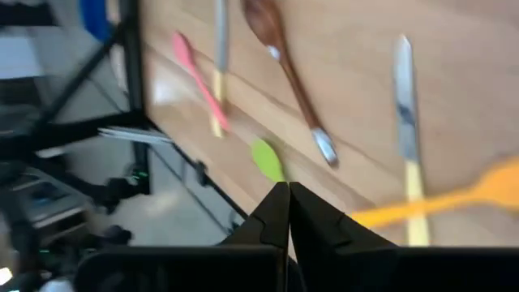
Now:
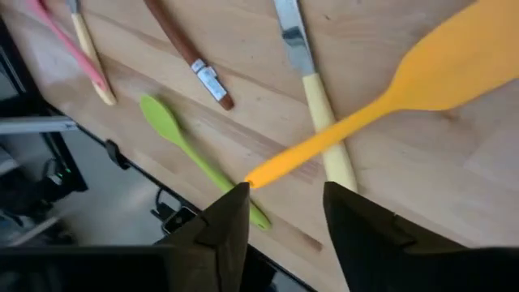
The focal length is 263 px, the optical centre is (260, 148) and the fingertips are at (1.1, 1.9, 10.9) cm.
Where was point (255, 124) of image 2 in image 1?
[352, 183]
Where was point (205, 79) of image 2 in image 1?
[321, 143]
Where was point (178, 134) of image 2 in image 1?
[279, 175]
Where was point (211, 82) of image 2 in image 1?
[325, 145]
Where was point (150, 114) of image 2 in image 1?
[259, 156]
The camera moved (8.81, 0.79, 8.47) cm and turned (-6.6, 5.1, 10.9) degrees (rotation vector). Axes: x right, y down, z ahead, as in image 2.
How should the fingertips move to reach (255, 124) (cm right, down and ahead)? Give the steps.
Match in image 1: (352, 183)
Lens distortion: small
With the camera's turn undone = (352, 183) rotated by (6.6, -5.1, -10.9) degrees = (328, 137)
Shift in x = 328 − 255 = 73 px
Pixels from centre = 328 − 260 = 68 px
Depth = (focal length × move right − pixels from centre × move ahead) ÷ shift = (263 × 8.81 − 68 × 8.47) ÷ 73 = (2317.03 − 575.96) ÷ 73 = 1741.07 ÷ 73 = 23.9 cm
Right of the camera = (x − centre x) × depth ÷ focal length = (255 − 260) × 23.9 ÷ 263 = -0.5 cm
Down from the camera = (y − centre y) × depth ÷ focal length = (124 − 148) × 23.9 ÷ 263 = -2.2 cm
Offset = (right, down, depth) − fingertips = (-0.5, -2.2, 23.9) − (1.1, 1.9, 10.9) = (-1.6, -4.1, 13.0) cm
Between the fingers? no
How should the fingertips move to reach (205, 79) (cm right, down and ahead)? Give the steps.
Match in image 1: (321, 143)
Lens distortion: small
With the camera's turn undone = (321, 143) rotated by (6.6, -5.1, -10.9) degrees = (293, 104)
Shift in x = 293 − 205 = 88 px
Pixels from centre = 293 − 260 = 33 px
Depth = (focal length × move right − pixels from centre × move ahead) ÷ shift = (263 × 8.81 − 33 × 8.47) ÷ 88 = (2317.03 − 279.51) ÷ 88 = 2037.52 ÷ 88 = 23.2 cm
Right of the camera = (x − centre x) × depth ÷ focal length = (205 − 260) × 23.2 ÷ 263 = -4.9 cm
Down from the camera = (y − centre y) × depth ÷ focal length = (79 − 148) × 23.2 ÷ 263 = -6.1 cm
Offset = (right, down, depth) − fingertips = (-4.9, -6.1, 23.2) − (1.1, 1.9, 10.9) = (-6.0, -8.0, 12.3) cm
Between the fingers? no
